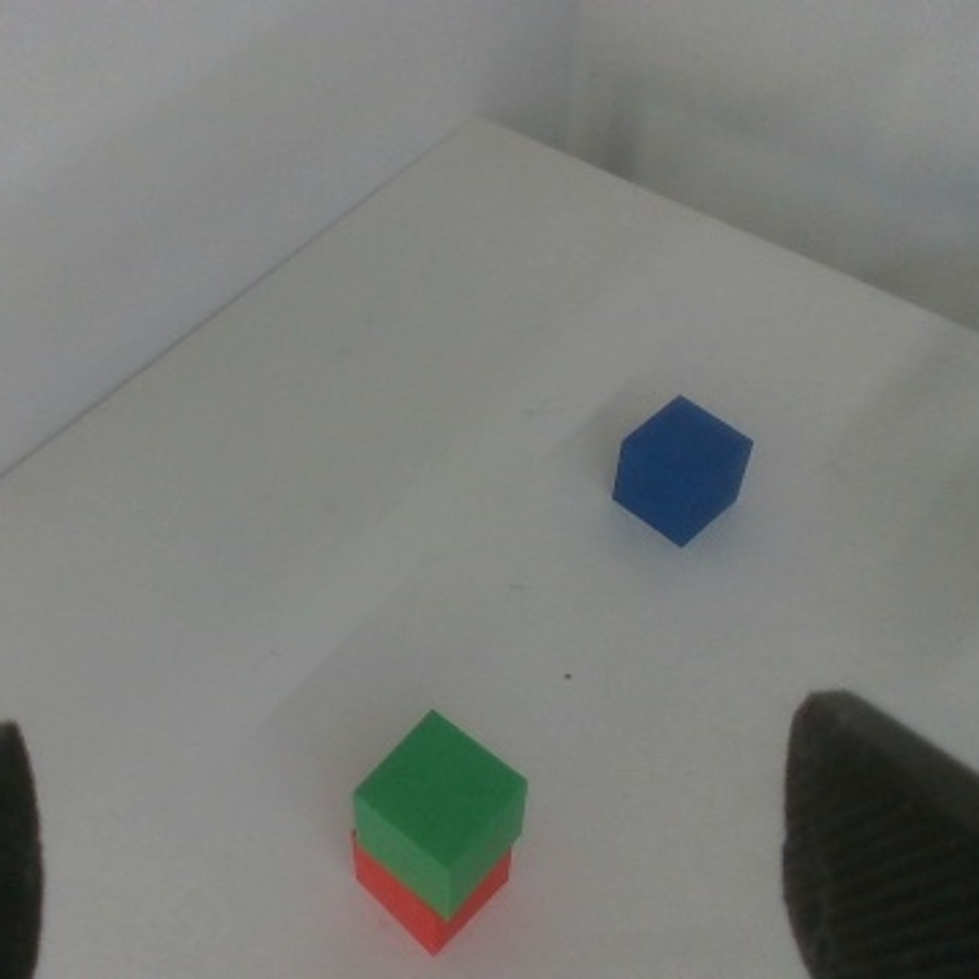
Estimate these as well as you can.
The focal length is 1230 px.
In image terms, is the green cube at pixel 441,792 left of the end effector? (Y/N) N.
